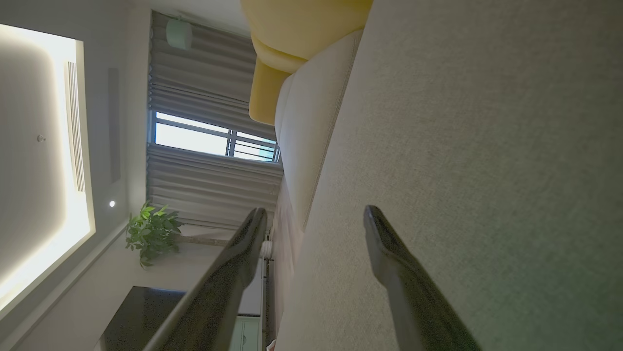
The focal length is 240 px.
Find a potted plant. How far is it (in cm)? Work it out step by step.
Position in the image: (152, 229)
Opposite edges: (141, 208), (163, 253)
Span in pixels = sqrt((163 - 141)**2 + (253 - 208)**2) = 50 px
Physical span ~ 68.4 cm
Distance from the camera = focal length * physical span / span in pixels = 240 * 68.4 / 50 = 328.3 cm
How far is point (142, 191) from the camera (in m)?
3.689
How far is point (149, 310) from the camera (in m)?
2.484
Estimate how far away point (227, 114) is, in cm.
350.2
